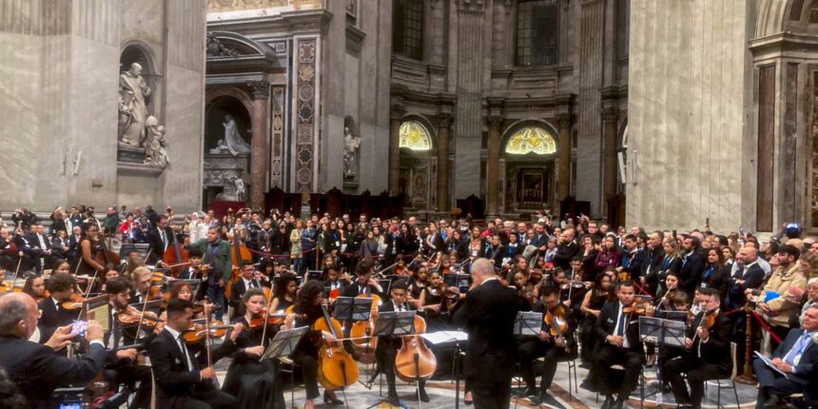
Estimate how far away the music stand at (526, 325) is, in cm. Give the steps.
Endpoints: (514, 323), (542, 323)
Physical size ≈ 30.8 cm
Size in the image = 542 - 514 = 28 px
Focal length ≈ 800 px
Distance from the camera = focal length × physical size / size in the image = 800 × 30.8 / 28 = 880.0 cm
